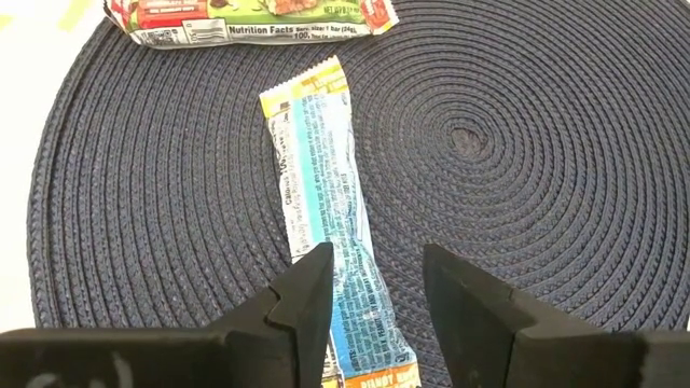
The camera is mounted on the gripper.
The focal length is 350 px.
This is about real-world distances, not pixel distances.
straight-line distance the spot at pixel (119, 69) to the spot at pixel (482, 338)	183 mm
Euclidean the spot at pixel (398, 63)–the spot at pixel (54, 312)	179 mm
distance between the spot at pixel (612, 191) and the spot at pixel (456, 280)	135 mm
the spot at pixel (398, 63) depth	178 mm
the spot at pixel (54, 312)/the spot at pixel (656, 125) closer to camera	the spot at pixel (54, 312)
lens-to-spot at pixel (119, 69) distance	161 mm
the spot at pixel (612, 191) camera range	166 mm
